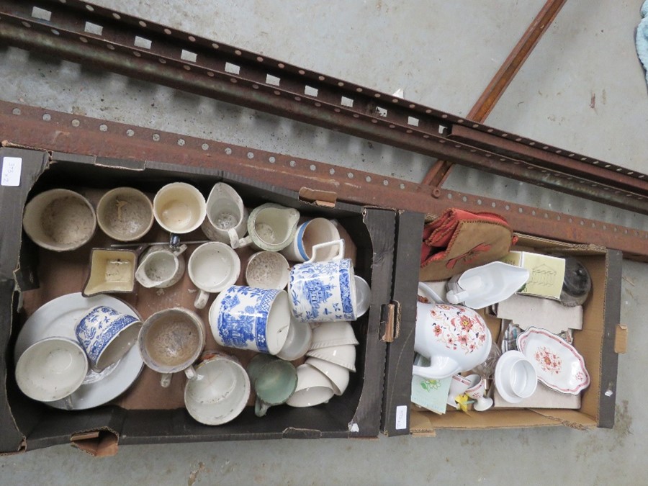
Q: What width must the gripper clear to close on the mug with blue rim at (x=250, y=318)?
[a] 4.1 in
[b] 2.0 in
A: a
Q: Jaw opening for the blue and white teacup at (x=323, y=289)?
[a] 3.9 in
[b] 2.2 in
A: a
Q: Please tell me the depth of the floral patterned teapot as seen from the camera.
[a] 53.6 in
[b] 29.3 in
[c] 16.0 in
[d] 97.9 in
A: b
